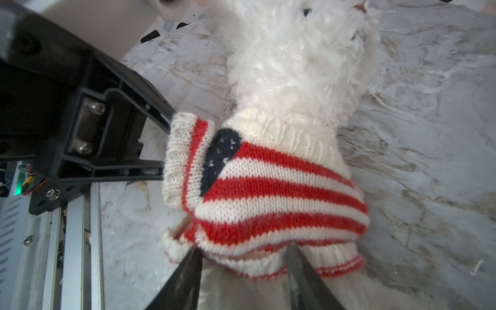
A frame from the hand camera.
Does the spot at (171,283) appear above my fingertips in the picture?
no
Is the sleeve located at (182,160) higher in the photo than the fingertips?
yes
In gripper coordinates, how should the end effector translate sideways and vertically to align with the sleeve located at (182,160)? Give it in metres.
left: 0.030 meters; up: 0.045 meters
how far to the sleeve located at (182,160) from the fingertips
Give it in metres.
0.056 meters
